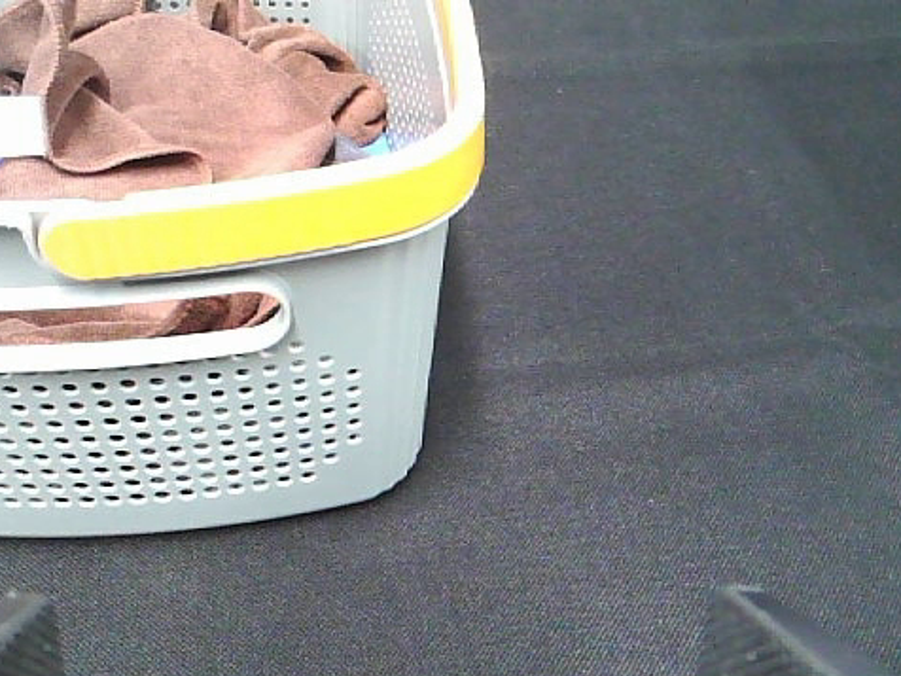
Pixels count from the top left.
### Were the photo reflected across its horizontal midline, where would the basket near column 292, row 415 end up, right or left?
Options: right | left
left

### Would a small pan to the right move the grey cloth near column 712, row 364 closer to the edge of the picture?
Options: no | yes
no

